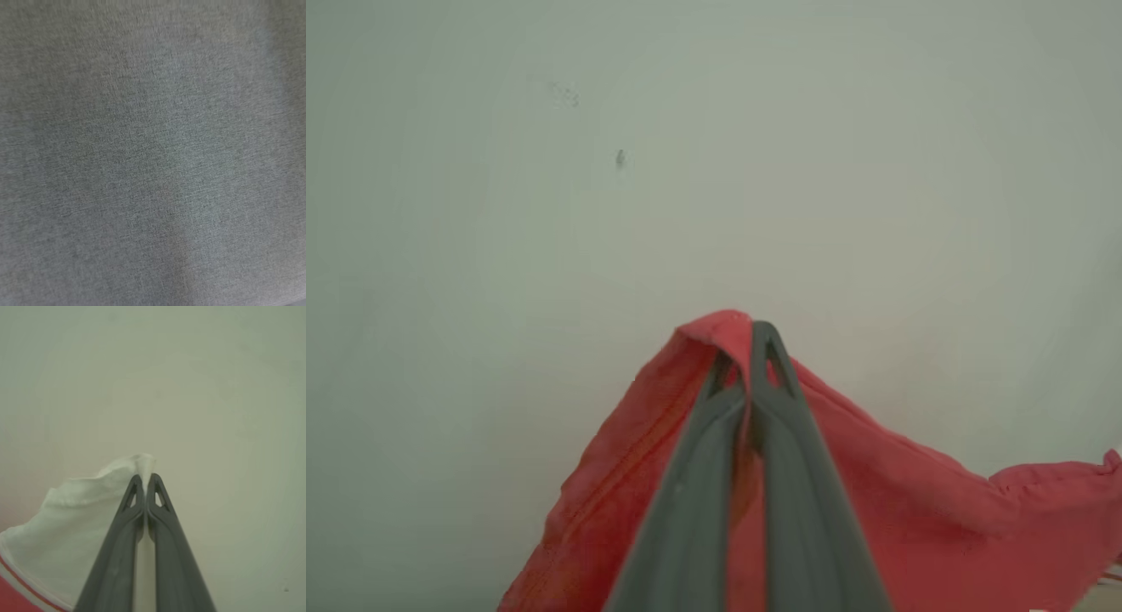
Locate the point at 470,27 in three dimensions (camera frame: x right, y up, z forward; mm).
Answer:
(-106, 123, 187)

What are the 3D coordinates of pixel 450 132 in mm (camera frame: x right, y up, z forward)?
(-120, 79, 196)

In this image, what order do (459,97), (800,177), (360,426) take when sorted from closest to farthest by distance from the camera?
(459,97) < (360,426) < (800,177)

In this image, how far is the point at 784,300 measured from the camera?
0.30m

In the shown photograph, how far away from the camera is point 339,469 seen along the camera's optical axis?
21.7 centimetres

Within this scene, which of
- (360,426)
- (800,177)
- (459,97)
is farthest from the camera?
(800,177)

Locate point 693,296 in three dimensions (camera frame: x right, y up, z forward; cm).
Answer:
(-1.3, 0.6, 26.8)

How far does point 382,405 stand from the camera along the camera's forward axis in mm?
217

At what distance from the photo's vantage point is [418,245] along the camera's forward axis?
0.667 feet

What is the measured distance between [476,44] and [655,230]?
11.6cm

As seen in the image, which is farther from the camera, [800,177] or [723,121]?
[800,177]

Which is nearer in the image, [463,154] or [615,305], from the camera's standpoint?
[463,154]

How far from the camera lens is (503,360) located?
23.4 cm

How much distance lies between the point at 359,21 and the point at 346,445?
199 millimetres

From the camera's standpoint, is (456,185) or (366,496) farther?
(366,496)

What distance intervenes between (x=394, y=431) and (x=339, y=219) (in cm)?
11.1

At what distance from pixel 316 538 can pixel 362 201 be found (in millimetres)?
187

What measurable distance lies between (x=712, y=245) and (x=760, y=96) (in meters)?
0.09

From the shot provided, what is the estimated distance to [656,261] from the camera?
9.93 inches

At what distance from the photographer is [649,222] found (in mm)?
243

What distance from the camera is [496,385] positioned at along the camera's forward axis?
0.24 metres

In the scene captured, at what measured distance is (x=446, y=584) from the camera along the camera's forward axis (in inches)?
10.29

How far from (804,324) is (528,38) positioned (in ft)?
0.81
